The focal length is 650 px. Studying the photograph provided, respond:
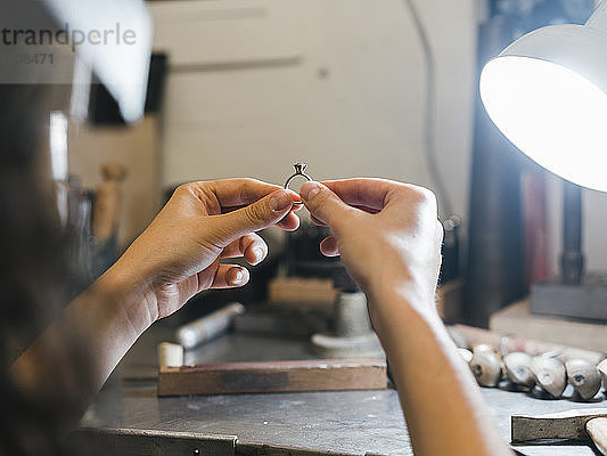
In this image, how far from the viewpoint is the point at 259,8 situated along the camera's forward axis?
168 cm

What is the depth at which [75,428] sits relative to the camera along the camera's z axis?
0.45 meters

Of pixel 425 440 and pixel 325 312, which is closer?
pixel 425 440

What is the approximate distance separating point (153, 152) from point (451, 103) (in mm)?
792

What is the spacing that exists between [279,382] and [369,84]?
0.92m

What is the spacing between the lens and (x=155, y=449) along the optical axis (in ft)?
2.31

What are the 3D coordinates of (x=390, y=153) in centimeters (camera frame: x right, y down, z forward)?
(21, -18, 156)

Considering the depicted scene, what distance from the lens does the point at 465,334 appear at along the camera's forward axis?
3.30 feet

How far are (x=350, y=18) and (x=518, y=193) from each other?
1.97 feet

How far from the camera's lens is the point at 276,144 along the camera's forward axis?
1.68 m

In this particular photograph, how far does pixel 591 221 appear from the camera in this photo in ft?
4.48

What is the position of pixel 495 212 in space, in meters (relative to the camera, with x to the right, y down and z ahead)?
(0.37, -0.03, 1.25)

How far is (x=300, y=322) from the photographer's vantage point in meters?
1.20

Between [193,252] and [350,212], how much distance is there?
0.64ft

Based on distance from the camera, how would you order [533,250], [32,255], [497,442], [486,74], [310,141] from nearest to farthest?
[32,255], [497,442], [486,74], [533,250], [310,141]

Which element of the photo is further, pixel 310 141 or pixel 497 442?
pixel 310 141

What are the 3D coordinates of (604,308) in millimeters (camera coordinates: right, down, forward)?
(482, 129, 1044)

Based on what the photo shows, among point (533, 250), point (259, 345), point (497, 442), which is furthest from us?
point (533, 250)

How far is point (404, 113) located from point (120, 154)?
0.75 m

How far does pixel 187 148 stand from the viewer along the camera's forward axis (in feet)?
5.82

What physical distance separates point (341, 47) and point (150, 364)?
3.04ft

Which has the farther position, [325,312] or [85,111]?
[85,111]

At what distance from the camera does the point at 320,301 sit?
129 cm
